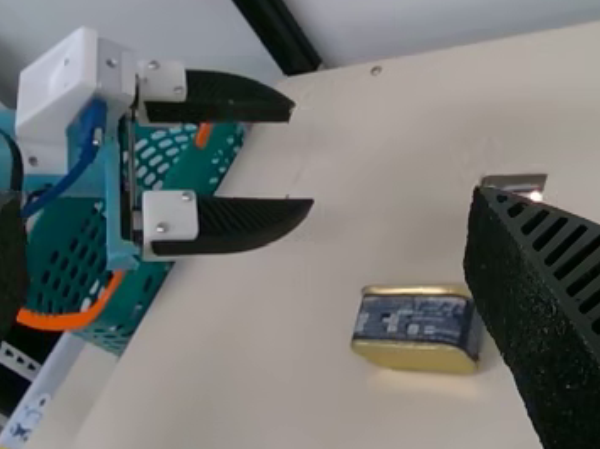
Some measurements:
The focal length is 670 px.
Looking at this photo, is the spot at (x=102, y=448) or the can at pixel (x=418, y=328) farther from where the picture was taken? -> spot at (x=102, y=448)
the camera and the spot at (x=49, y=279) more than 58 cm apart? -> yes
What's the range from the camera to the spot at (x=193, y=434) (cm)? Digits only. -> 62.3
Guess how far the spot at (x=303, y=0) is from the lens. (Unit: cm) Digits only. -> 87.7
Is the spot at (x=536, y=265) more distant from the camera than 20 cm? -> no
